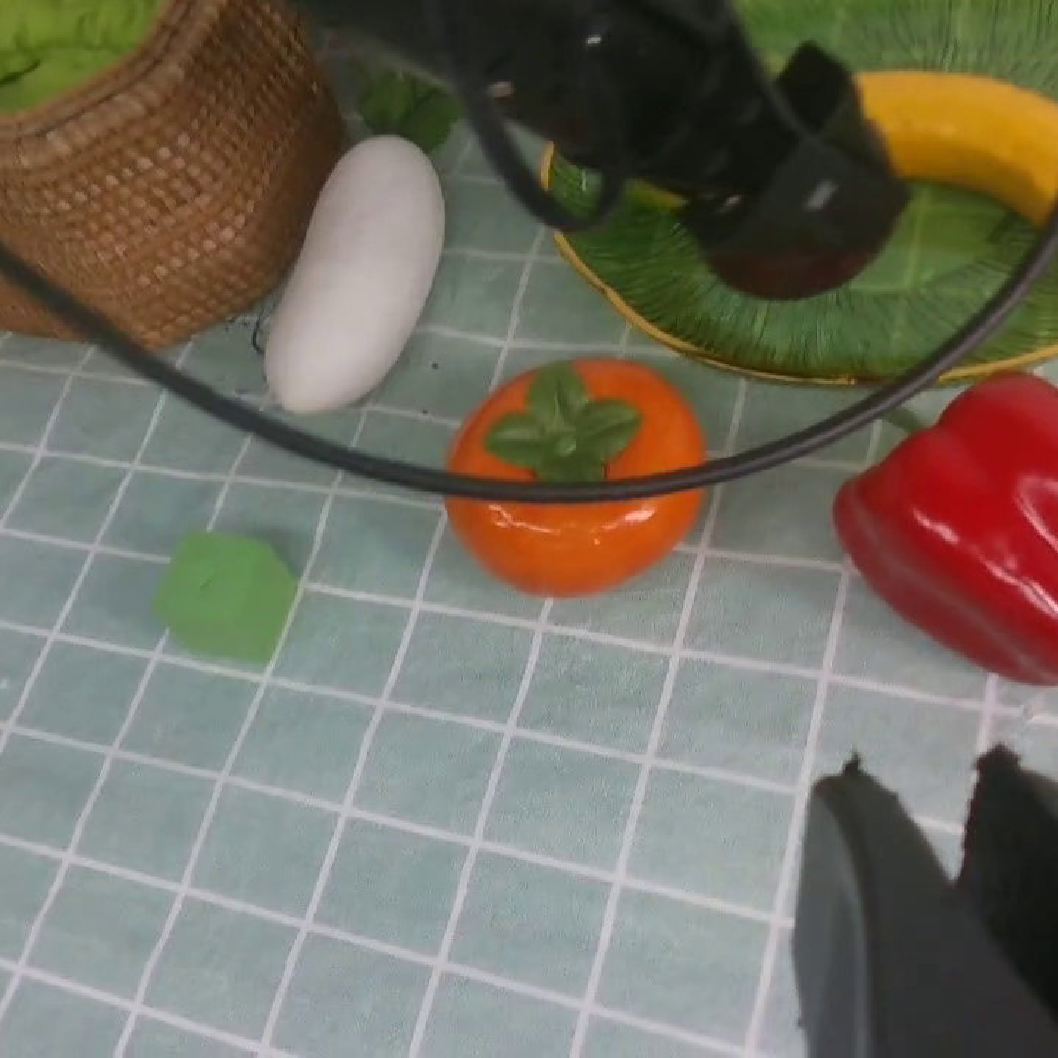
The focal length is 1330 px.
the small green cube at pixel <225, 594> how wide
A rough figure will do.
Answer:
5 cm
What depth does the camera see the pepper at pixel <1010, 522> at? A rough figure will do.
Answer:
38 cm
